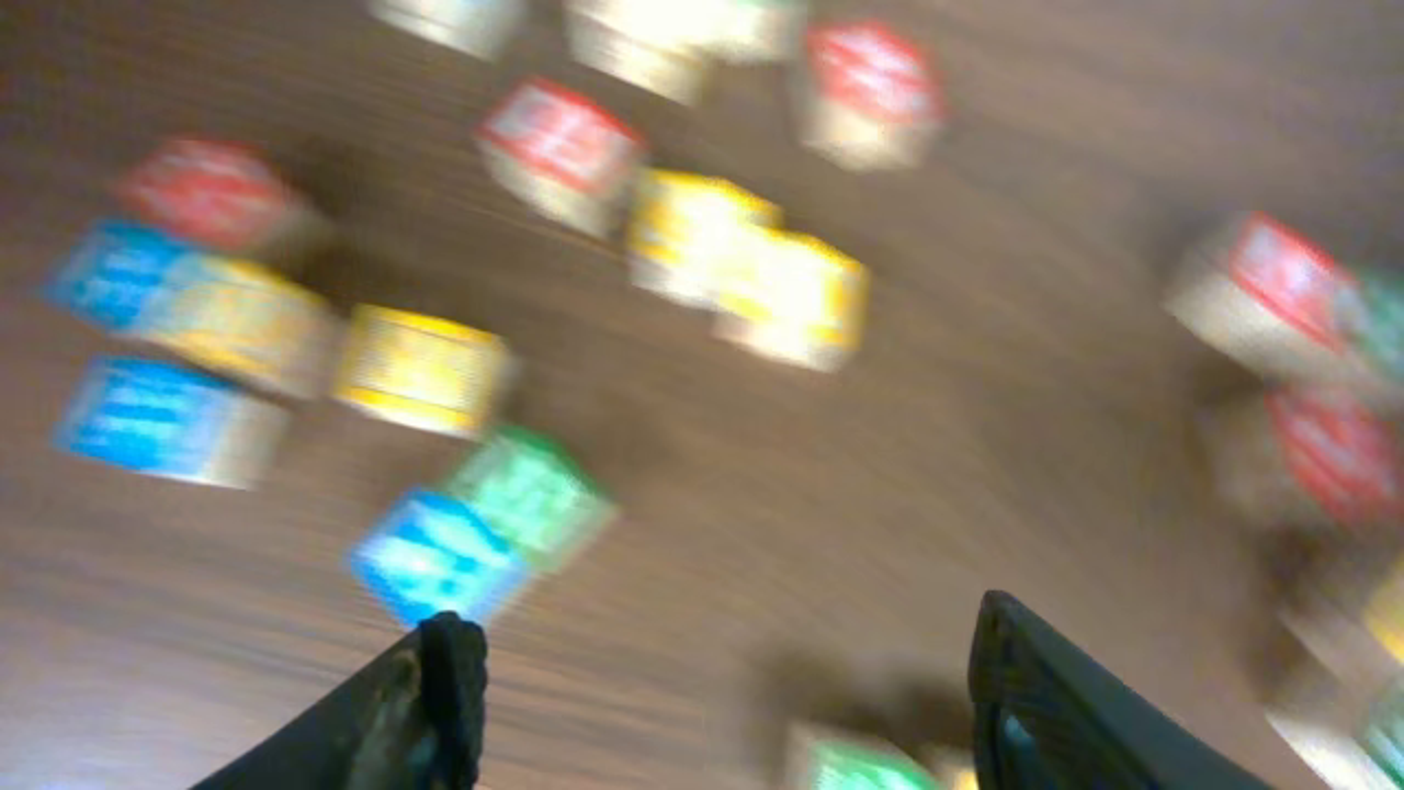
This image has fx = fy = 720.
[request] What would you say the width of the green-topped cube at (518, 481) is?
[reply] The green-topped cube at (518, 481) is roughly 0.030m across.
[request] From the image, estimate how long the green-topped cube at (518, 481) really is.
[reply] Based on the photo, the length of the green-topped cube at (518, 481) is estimated at 0.048m.
[request] Depth to the green-topped cube at (518, 481), please.
[reply] Relative to the camera, the green-topped cube at (518, 481) sits at a depth of 0.211m.
[request] How far apart are the blue-faced cube at (435, 567) and the yellow cube at (426, 365) in real space, point to point?
[reply] The direct distance between the blue-faced cube at (435, 567) and the yellow cube at (426, 365) works out to 0.061m.
[request] depth of the blue-faced cube at (435, 567)
[reply] Seen from the camera, the blue-faced cube at (435, 567) lies at a depth of 0.203m.
